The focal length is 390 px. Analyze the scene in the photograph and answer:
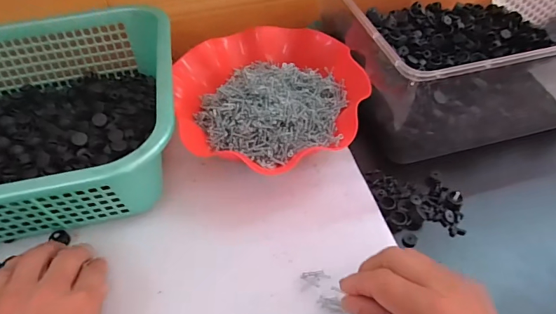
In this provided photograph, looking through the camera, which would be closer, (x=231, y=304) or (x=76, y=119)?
(x=231, y=304)

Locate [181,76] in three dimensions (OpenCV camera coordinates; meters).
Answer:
(-0.118, -0.099, 0.482)

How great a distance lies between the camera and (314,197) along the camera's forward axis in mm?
414

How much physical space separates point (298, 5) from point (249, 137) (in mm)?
295

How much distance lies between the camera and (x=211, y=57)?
0.51m

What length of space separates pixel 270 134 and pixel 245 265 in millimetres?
132

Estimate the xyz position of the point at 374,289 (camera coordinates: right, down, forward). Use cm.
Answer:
(6.5, 9.0, 26.6)

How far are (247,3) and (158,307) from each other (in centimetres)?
45.3

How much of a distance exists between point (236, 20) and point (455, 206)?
41.9 centimetres

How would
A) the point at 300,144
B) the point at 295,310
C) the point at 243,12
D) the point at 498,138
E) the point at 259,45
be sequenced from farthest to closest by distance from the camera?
the point at 243,12 → the point at 259,45 → the point at 498,138 → the point at 300,144 → the point at 295,310

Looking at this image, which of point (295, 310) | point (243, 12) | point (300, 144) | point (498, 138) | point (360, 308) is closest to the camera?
point (360, 308)

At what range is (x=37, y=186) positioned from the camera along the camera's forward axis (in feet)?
1.03

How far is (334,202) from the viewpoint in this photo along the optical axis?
40.7 centimetres

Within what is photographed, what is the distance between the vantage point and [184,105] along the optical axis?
1.536 feet

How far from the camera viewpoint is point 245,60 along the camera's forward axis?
0.52 m

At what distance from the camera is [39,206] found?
0.35 m

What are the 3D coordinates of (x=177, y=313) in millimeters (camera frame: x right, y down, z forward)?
(-88, 136, 342)

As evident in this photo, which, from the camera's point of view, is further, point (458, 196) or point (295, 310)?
point (458, 196)

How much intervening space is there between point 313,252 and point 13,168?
32.8cm

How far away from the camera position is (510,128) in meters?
0.44

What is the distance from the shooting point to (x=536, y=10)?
0.73 m

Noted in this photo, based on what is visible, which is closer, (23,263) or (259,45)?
(23,263)

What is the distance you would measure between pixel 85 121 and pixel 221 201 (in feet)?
0.62
